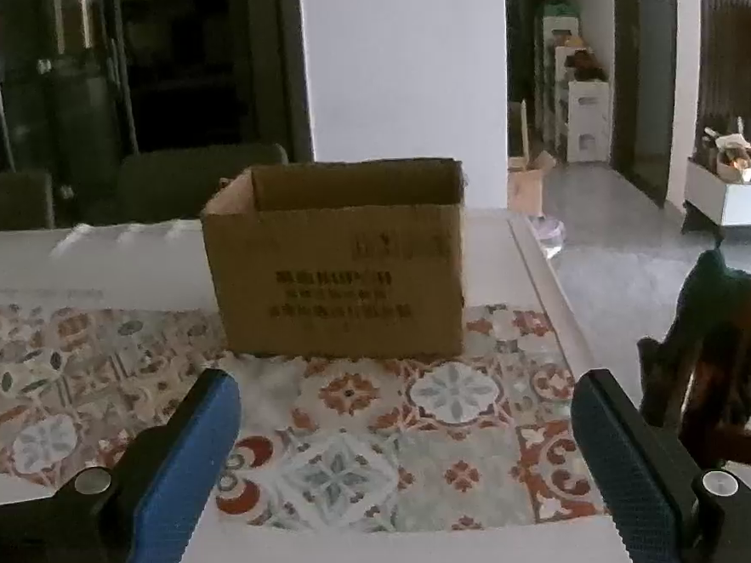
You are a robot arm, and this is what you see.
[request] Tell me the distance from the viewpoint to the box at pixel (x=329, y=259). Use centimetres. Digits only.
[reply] 44.5
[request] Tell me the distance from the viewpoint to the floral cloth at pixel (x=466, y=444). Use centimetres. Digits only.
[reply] 37.8
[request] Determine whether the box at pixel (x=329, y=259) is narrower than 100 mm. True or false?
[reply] False.
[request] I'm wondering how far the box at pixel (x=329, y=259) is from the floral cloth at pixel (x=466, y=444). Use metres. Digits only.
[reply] 0.190
